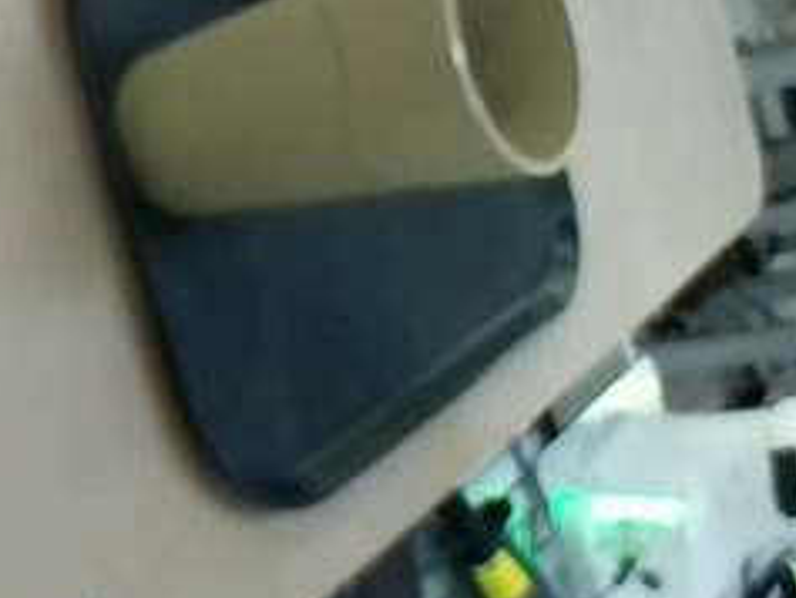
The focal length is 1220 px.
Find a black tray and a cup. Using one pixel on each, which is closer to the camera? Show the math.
Black tray: pixel (317, 324), depth ≈ 52.1 cm
Cup: pixel (421, 68), depth ≈ 35.3 cm
Comparison: 35.3 < 52.1
Closer: cup
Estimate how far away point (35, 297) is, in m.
0.408
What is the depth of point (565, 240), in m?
0.701
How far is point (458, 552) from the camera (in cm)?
81.2
